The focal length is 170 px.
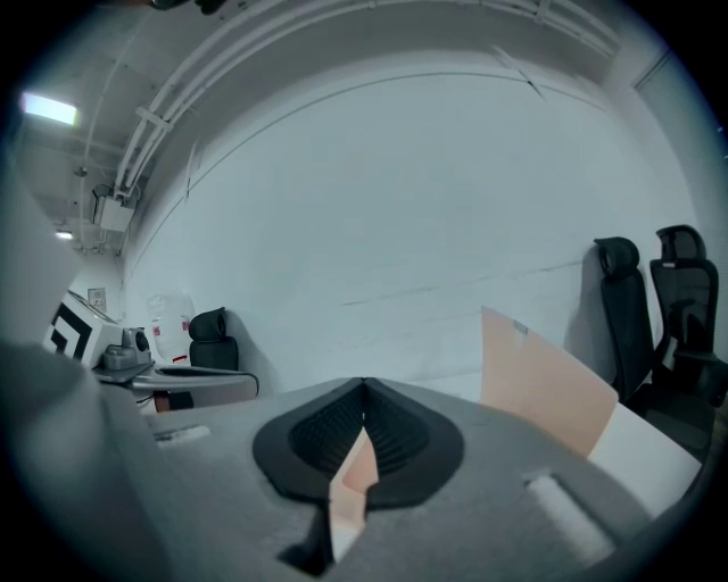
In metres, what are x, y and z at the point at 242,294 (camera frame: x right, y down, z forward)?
(-0.599, 0.021, 0.736)

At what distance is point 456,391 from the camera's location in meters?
0.46

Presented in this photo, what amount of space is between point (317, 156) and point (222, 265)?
745 millimetres

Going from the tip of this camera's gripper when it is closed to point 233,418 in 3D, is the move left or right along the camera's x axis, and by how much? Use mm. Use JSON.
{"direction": "left", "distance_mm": 44}

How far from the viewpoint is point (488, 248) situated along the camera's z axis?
506 mm

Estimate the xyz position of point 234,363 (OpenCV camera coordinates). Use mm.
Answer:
(-555, 308, 594)

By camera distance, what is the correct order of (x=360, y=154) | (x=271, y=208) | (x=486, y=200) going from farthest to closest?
(x=271, y=208), (x=360, y=154), (x=486, y=200)

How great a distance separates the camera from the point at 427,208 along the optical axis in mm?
550

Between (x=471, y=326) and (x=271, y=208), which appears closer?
(x=471, y=326)

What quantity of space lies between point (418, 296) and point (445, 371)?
0.29 meters

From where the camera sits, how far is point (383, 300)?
23.23 inches

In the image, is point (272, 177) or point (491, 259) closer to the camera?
point (491, 259)

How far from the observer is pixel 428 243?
553mm

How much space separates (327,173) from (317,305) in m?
0.55

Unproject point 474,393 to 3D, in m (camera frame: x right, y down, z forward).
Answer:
(0.334, 0.316, 0.427)

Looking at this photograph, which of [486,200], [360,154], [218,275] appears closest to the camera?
[486,200]

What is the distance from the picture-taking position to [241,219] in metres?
0.74

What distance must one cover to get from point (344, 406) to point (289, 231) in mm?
730

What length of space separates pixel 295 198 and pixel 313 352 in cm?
65.9

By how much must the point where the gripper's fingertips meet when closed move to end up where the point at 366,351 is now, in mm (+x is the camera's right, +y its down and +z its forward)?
(11, 170, 499)

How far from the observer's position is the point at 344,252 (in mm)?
619

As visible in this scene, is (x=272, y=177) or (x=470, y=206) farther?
(x=272, y=177)

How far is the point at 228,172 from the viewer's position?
78.0 centimetres

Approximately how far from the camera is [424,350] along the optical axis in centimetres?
56.0

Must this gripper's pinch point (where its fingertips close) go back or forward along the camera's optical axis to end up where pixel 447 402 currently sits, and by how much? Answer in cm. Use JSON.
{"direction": "back", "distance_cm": 3.7}

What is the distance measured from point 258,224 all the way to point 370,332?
2.318 feet

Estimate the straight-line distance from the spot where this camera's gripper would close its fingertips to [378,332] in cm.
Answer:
50.1
